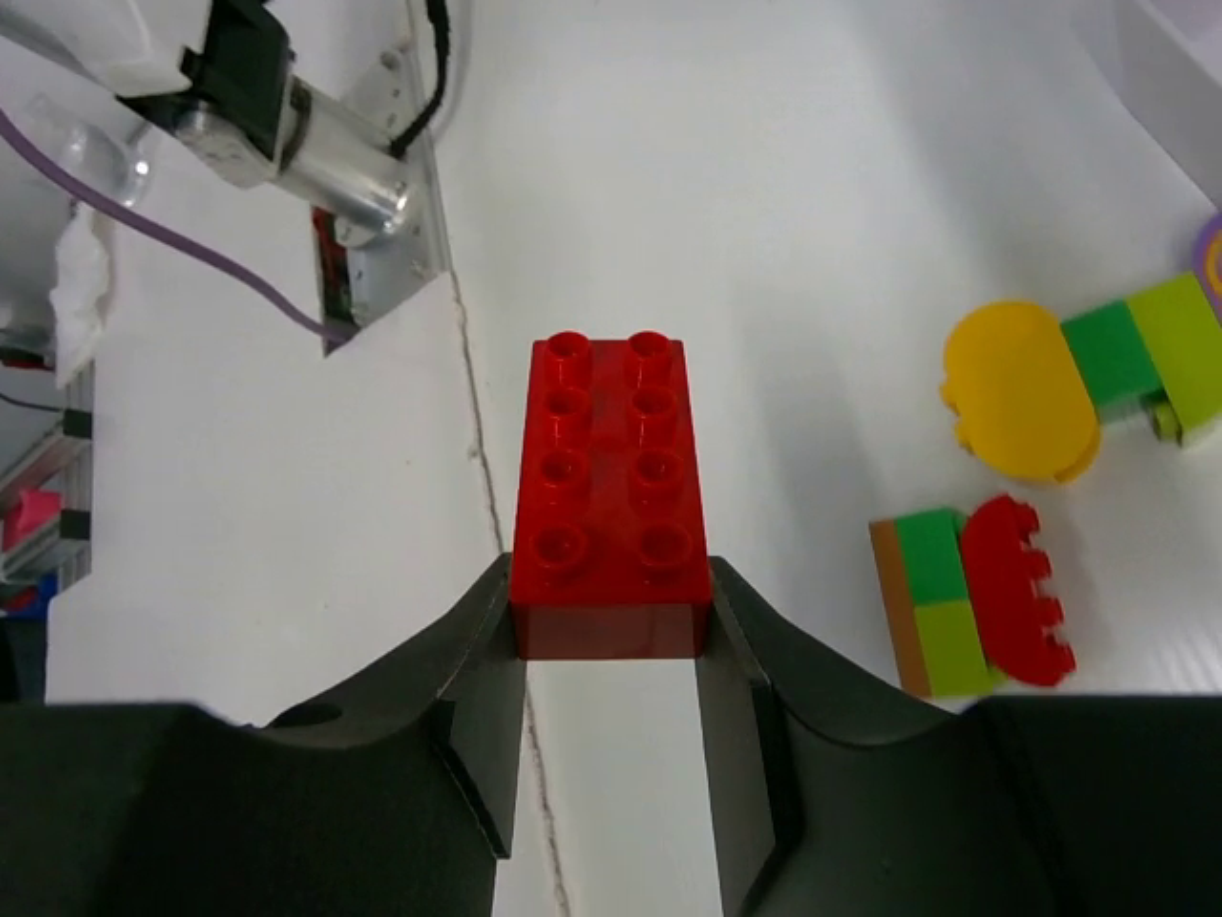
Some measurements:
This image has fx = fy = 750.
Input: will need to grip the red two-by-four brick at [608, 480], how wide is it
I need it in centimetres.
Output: 3.1
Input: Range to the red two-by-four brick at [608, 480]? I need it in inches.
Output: 5.2
